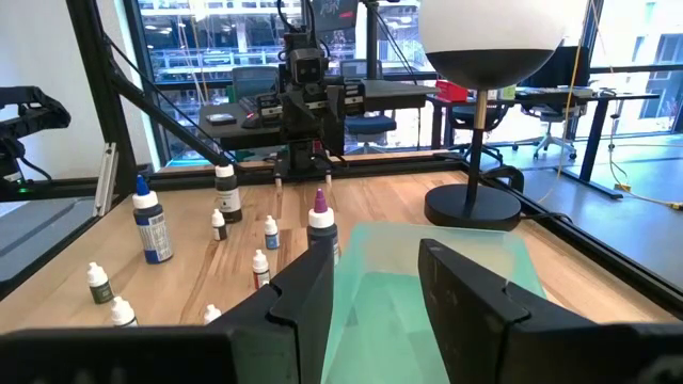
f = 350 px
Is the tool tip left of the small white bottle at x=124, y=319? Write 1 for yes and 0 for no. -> 0
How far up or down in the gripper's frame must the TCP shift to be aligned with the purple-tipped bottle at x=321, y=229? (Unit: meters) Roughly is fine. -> Down 0.11 meters.
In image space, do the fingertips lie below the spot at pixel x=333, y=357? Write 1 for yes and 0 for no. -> 0.
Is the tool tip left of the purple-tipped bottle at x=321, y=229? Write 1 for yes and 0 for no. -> 0
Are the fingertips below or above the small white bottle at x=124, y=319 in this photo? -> Above.
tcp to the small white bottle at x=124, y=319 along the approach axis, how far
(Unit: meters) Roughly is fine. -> 0.17 meters.
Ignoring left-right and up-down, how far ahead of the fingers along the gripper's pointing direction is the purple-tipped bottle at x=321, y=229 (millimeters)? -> 236 millimeters.
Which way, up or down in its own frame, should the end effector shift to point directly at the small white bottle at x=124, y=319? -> Down.
